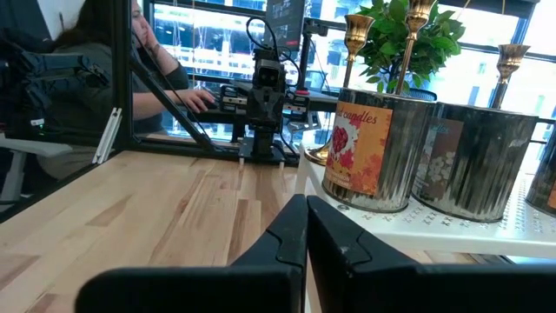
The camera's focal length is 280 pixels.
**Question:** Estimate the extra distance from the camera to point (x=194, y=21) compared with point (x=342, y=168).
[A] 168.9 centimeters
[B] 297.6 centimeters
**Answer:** B

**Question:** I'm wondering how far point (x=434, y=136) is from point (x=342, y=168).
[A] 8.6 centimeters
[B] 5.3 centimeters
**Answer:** A

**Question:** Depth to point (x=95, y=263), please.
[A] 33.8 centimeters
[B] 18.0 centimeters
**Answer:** A

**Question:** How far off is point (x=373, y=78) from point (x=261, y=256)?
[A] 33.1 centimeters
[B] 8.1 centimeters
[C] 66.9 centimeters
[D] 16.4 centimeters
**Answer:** C

